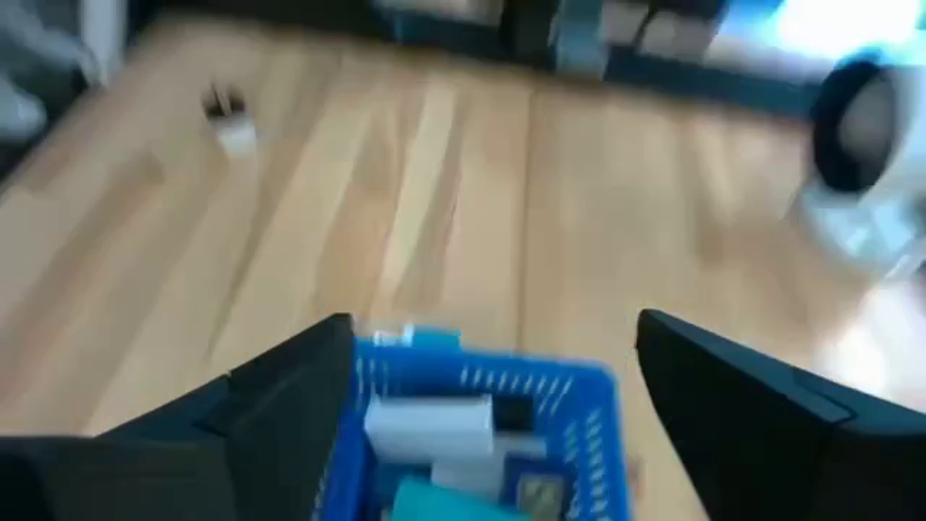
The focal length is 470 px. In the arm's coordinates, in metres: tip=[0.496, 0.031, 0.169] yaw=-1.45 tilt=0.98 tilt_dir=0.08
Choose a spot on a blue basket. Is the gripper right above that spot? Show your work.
Blue basket: pixel (397, 371)
Spot straight below the gripper: (462, 469)
Gap right in the image ≈ -0.034 m
Gap up in the image ≈ 0.044 m
Image right, in the arm's axes = (cos(yaw), sin(yaw)) = (cos(-1.45), sin(-1.45)) = (0.121, -0.993)
Image up, in the arm's axes = (-sin(yaw), cos(yaw)) = (0.993, 0.121)
Move = gap right × image right + gap up × image up = -0.034 × (0.121, -0.993) + 0.044 × (0.993, 0.121) = (0.040, 0.039) m
Goal = tip + move = (0.496, 0.031) + (0.040, 0.039) = (0.536, 0.070) m
Length of the move = √(0.040² + 0.039²) = 0.056 m
Lined up (within 0.02 m)? 0.056 ≥ 0.02, so no
